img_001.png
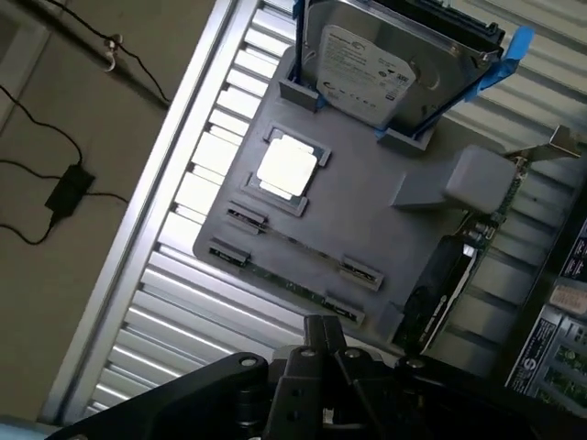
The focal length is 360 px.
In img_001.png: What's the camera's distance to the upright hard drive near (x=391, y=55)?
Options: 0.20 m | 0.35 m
0.20 m
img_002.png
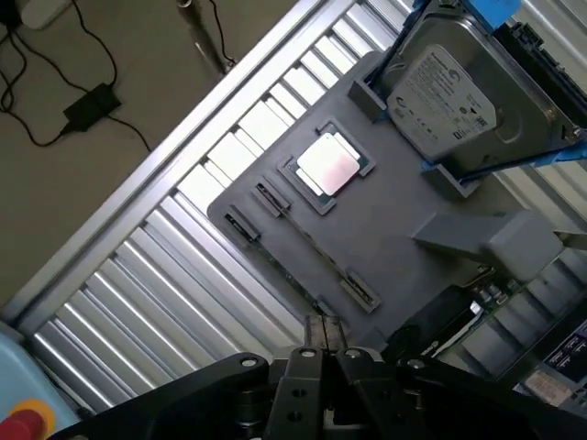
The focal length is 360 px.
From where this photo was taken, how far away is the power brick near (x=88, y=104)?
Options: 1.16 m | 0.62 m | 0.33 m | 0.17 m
1.16 m
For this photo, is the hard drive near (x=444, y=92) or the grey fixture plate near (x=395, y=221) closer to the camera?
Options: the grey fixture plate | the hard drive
the hard drive
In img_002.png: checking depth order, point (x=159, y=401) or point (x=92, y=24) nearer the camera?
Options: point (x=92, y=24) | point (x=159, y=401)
point (x=159, y=401)
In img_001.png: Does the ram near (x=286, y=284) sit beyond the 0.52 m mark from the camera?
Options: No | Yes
No
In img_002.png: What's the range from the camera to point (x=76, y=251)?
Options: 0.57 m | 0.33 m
0.33 m
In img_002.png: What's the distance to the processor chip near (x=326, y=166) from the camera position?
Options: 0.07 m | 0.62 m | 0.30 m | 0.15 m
0.30 m
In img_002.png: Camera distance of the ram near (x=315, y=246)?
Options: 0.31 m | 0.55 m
0.31 m
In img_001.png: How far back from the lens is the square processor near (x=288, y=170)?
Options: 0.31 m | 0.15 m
0.31 m
